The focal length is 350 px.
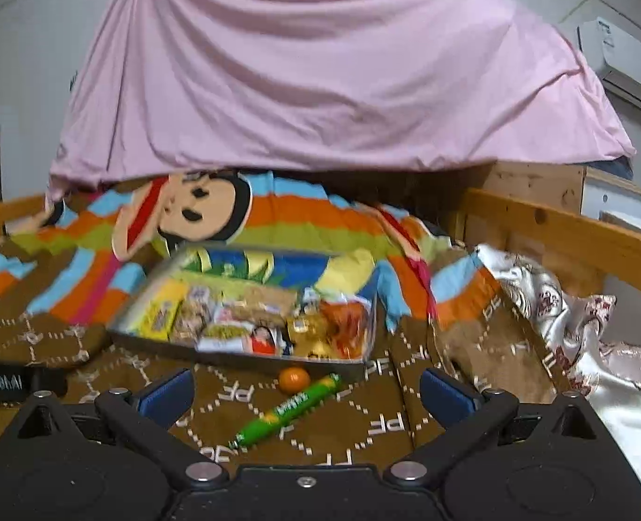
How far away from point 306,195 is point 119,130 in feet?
2.09

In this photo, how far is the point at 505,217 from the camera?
1.822 feet

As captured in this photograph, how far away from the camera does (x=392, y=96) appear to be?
0.67m

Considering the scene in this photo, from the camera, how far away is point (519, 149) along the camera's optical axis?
0.61 metres

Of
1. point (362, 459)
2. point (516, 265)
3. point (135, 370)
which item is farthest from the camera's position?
point (516, 265)

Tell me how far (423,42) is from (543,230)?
48.8 centimetres

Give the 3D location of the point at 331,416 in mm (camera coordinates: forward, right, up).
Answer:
(297, 11, -142)

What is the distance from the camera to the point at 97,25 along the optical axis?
2.624 ft

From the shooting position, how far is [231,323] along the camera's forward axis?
43.1 cm

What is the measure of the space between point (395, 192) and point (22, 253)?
90.7 centimetres

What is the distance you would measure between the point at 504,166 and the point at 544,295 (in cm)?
36.7

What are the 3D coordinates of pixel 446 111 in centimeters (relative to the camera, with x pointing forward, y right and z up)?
(66.4, 26.8, 32.0)

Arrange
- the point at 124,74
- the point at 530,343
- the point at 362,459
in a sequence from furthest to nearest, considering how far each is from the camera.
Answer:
the point at 124,74, the point at 530,343, the point at 362,459

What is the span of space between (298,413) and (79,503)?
0.921 feet

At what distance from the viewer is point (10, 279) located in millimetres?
432

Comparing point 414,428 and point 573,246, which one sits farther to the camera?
point 573,246

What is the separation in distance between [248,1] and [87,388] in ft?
3.18

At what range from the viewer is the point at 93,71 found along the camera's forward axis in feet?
2.68

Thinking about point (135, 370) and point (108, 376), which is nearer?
point (108, 376)

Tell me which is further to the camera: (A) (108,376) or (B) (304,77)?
(B) (304,77)

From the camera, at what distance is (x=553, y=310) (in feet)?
1.00

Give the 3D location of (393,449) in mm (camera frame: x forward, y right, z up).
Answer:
(246, 60, -150)

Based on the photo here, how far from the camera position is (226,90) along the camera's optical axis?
0.81 m
